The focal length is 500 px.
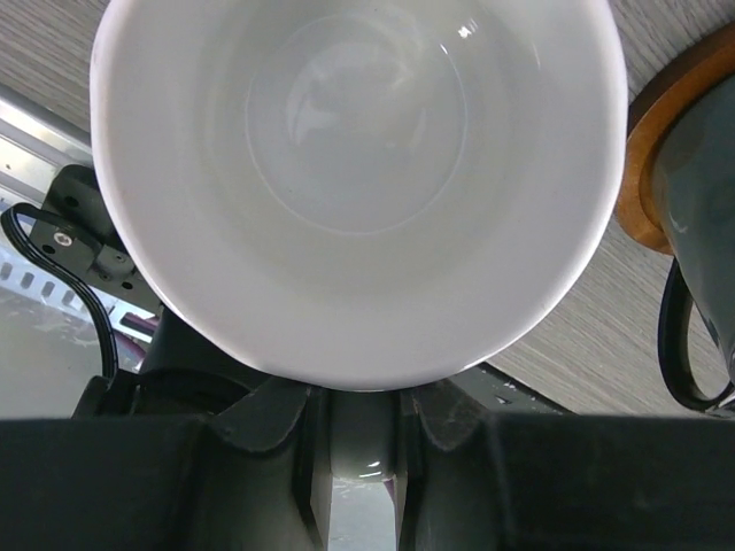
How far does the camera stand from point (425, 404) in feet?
0.286

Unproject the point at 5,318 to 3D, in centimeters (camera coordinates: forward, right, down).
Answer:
(30.4, -22.4, 2.7)

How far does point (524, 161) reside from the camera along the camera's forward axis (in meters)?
0.098

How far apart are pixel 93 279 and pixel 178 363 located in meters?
0.088

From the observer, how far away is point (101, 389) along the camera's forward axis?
0.621 ft

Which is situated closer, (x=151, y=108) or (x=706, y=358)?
(x=151, y=108)

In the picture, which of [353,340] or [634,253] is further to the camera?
[634,253]

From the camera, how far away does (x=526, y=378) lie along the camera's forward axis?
0.331 metres

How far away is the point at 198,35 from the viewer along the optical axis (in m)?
0.094

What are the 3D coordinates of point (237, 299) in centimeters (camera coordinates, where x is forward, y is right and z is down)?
(10.0, -2.6, 0.5)

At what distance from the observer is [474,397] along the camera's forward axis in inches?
13.84

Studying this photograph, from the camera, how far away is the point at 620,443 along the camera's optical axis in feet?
0.108

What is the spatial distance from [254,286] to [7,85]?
0.552 ft

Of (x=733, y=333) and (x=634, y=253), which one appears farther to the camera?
(x=634, y=253)

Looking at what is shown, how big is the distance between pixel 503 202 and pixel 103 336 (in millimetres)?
218

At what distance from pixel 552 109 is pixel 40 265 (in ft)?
0.749

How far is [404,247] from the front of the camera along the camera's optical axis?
0.116 metres
